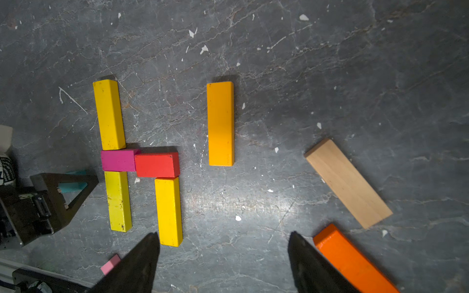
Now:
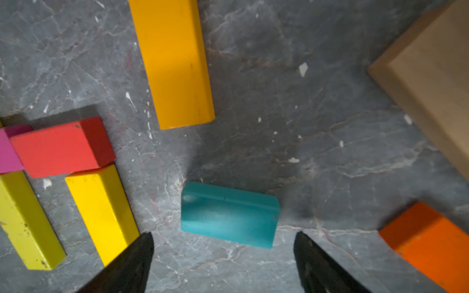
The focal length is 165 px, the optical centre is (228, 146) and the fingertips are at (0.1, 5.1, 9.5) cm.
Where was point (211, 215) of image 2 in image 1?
[224, 214]
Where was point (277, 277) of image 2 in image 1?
[257, 260]
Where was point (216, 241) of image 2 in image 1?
[224, 230]
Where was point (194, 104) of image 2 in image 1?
[226, 157]
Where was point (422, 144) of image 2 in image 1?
[331, 193]
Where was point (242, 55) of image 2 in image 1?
[250, 138]
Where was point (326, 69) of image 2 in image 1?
[286, 151]
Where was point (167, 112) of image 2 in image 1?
[214, 158]
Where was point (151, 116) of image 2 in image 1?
[203, 157]
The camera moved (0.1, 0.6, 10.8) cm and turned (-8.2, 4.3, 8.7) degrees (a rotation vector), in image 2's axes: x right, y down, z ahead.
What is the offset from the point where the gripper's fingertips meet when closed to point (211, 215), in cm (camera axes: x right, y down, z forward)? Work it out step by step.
Same point in image 1: (224, 214)
Lens distortion: small, but non-square pixels can throw off triangulation
Depth: about 10.3 cm
Right of the camera: about -1.0 cm
Down from the camera: about 4.0 cm
From the fingertips = (right, down, depth) - fingertips = (-1.0, 4.0, 10.3) - (0.1, 5.1, 9.5) = (-1.1, -1.1, 0.8) cm
Between the fingers? maybe
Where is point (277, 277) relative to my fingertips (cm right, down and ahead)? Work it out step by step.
Same point in image 1: (257, 260)
Lens distortion: small
Corrected for the turn = (257, 260) rotated by (8.2, -4.3, -8.7) degrees = (256, 223)
Disparity in y = 223 - 277 = -54 px
Pixels from centre = 223 - 146 = 77 px
Depth = (focal length * move down - pixels from centre * move ahead) / disparity = (165 * 0.6 - 77 * 10.8) / (-54) = (99 - 831.6) / (-54) = -732.6 / (-54) = 13.6 cm
Right of the camera: about 4.1 cm
Down from the camera: about 10.1 cm
From the fingertips = (right, down, depth) - fingertips = (4.1, 10.1, 13.6) - (0.1, 5.1, 9.5) = (4.0, 5.0, 4.1) cm
Between the fingers? no
